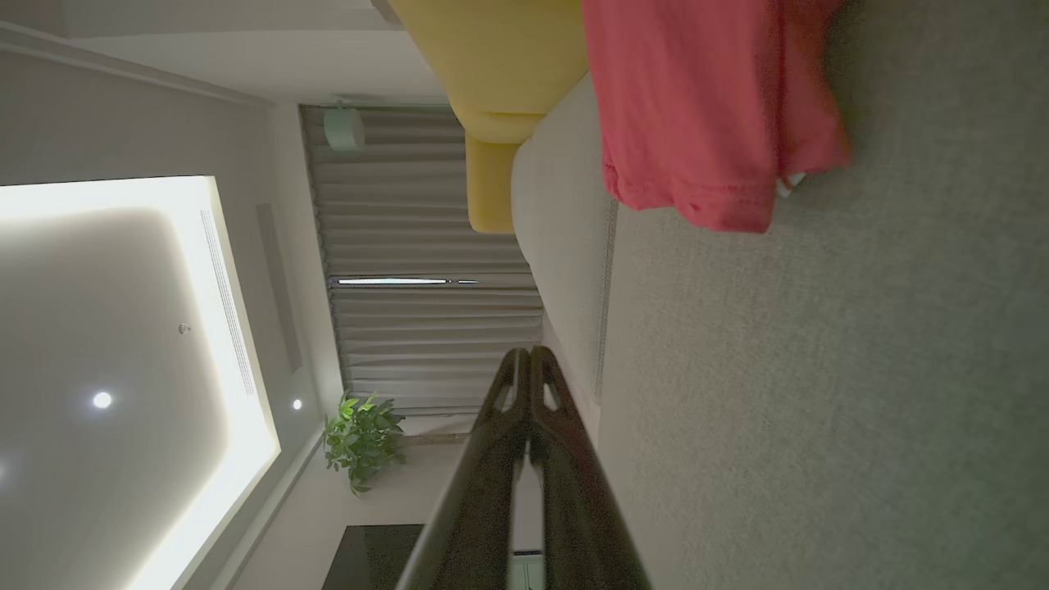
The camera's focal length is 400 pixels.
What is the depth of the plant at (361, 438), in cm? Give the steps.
Physical size ≈ 75.4 cm
Edge pixels: (327, 465), (394, 414)
Apparent size = sqrt((394 - 327)^2 + (465 - 414)^2) = 84 px
Distance = focal length * physical size / apparent size = 400 * 75.4 / 84 = 359.0 cm
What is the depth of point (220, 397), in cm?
269.9
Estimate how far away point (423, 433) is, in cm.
385.8
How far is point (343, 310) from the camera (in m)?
3.862
